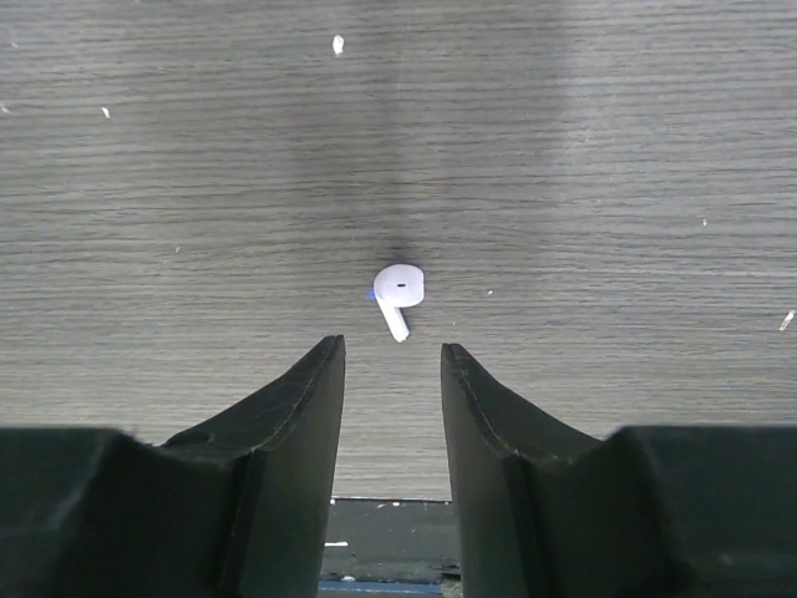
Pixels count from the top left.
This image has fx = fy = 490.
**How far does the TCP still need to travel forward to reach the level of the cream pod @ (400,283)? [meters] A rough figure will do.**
0.03 m

